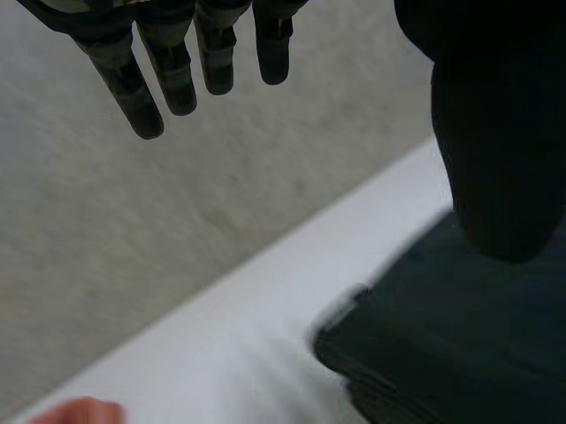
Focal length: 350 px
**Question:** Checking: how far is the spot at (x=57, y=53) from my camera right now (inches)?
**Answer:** Somewhere near 21.0 inches.

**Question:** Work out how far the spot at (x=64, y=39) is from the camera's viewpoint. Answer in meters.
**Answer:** Approximately 0.536 meters.

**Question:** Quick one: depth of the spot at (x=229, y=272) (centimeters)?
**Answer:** About 65.5 centimeters from the camera.

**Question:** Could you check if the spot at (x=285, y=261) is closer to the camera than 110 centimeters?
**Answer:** yes

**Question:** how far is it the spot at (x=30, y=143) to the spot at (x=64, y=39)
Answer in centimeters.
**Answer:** About 17.1 centimeters apart.

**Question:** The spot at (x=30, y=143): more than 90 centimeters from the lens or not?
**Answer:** no

